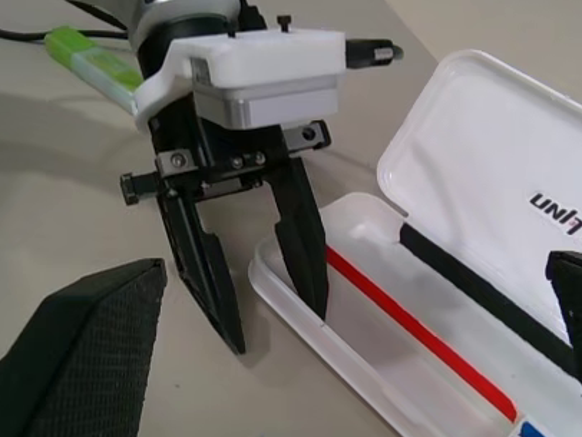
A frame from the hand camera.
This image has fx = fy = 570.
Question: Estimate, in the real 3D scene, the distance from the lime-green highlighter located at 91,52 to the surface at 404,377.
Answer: 299 mm

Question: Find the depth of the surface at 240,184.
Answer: 247 mm

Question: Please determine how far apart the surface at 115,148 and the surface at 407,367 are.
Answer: 204 mm

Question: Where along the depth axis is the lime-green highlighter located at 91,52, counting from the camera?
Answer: 391 mm

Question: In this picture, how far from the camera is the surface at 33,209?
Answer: 285 mm

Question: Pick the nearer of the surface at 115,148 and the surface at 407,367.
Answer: The surface at 407,367

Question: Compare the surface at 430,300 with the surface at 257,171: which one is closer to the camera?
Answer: The surface at 257,171

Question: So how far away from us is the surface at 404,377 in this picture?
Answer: 242 mm

